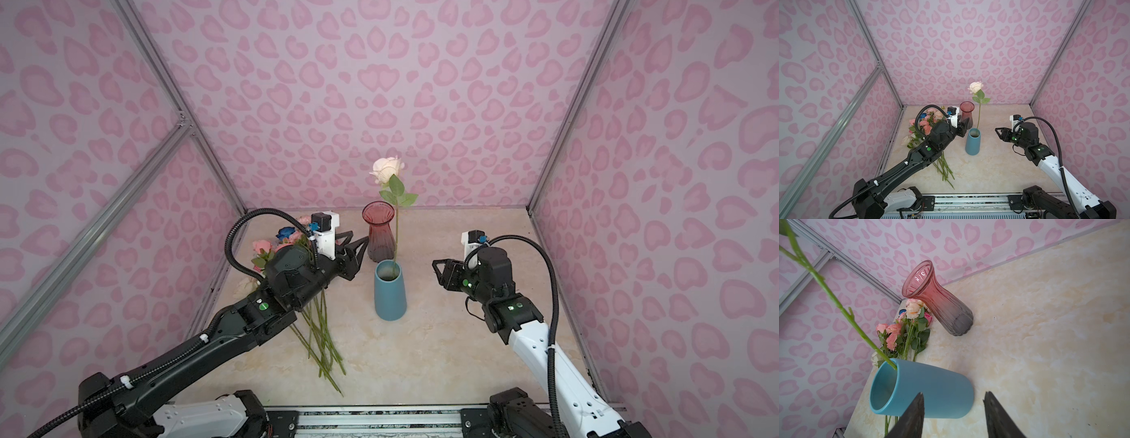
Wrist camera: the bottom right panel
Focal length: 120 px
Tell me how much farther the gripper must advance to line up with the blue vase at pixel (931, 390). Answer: about 7.8 cm
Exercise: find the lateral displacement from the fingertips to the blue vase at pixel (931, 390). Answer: left 3.5 cm
